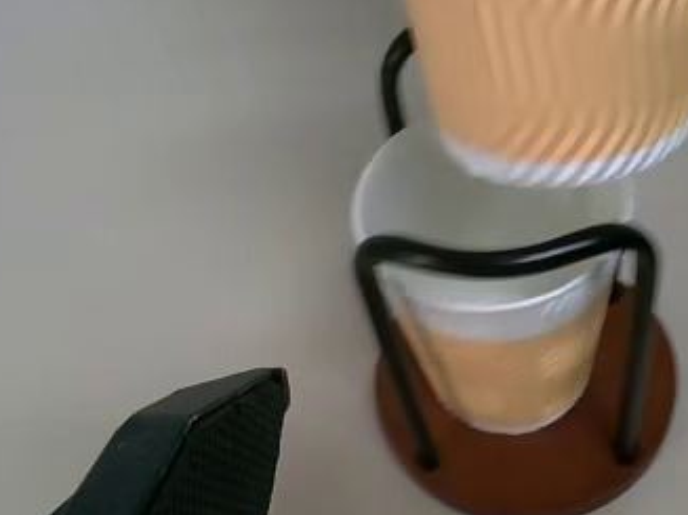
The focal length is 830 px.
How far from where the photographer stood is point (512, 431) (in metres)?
0.264

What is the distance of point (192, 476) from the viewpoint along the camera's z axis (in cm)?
7.6

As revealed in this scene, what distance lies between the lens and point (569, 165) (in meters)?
0.157

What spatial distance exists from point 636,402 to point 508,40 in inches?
5.16

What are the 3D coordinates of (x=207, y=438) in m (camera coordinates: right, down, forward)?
(-0.013, 0.017, 0.080)

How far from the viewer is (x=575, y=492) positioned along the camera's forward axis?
0.249 m

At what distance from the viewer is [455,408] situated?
0.265 metres

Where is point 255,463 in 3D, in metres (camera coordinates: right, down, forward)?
(-0.010, 0.023, 0.093)

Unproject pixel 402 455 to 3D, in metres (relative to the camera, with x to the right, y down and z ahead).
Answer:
(0.020, 0.066, 0.274)

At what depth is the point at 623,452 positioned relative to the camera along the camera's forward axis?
0.246 m

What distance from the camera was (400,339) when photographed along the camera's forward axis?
24.1cm

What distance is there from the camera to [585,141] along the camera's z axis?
15.4 centimetres

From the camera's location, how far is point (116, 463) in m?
0.075
